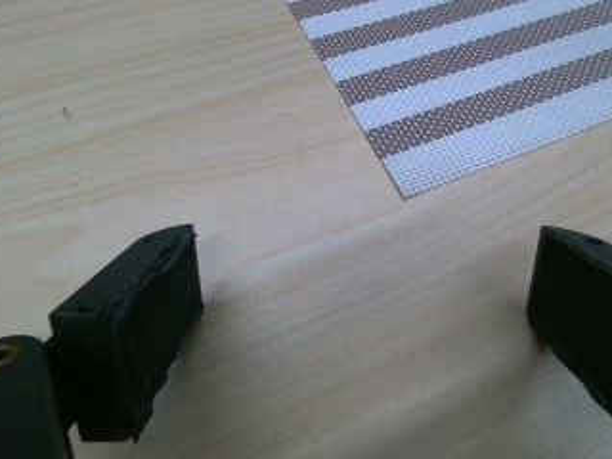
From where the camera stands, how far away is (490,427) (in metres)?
0.088

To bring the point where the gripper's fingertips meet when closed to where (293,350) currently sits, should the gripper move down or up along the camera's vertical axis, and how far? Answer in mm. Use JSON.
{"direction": "down", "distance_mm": 22}

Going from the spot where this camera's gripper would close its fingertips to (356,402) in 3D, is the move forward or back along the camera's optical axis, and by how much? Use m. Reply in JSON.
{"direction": "back", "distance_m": 0.020}

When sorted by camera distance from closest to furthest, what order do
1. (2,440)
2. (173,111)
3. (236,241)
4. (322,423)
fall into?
(2,440) → (322,423) → (236,241) → (173,111)

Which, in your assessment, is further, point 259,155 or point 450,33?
point 450,33

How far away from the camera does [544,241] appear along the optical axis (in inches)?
3.07

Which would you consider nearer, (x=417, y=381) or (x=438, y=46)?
(x=417, y=381)

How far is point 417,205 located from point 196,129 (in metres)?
0.071

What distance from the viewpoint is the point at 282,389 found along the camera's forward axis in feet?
0.307

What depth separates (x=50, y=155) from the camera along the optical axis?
0.414 ft

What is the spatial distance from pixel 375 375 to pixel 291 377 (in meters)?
0.019

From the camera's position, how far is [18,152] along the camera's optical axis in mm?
127

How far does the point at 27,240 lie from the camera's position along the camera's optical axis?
0.372 ft

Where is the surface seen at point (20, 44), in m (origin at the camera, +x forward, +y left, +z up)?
(0.150, 0.100, 0.065)

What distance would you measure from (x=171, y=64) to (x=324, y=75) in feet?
0.172

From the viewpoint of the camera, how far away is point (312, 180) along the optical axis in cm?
11.8

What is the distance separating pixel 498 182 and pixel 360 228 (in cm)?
4.3

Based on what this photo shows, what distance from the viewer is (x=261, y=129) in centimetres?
12.8

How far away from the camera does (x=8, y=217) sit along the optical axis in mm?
117

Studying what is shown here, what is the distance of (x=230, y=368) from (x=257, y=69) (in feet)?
0.315

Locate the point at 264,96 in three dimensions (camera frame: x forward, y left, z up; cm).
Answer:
(13.4, 1.3, 4.3)

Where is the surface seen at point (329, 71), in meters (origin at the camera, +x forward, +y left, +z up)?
(0.138, -0.008, 0.053)

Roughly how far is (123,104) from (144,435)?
98 mm

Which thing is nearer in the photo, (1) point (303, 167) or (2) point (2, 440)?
(2) point (2, 440)

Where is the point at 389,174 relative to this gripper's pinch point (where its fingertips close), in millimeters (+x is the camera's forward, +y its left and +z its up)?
(6, -7, 22)

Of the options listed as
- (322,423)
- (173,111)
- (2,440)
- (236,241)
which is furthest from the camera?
(173,111)

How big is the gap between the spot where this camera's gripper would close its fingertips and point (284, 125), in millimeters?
48
